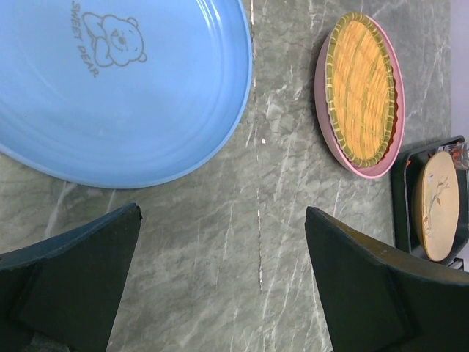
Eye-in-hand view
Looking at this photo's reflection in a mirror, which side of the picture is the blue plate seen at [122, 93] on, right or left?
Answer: Right.
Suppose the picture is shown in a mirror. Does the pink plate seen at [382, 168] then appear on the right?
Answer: No.
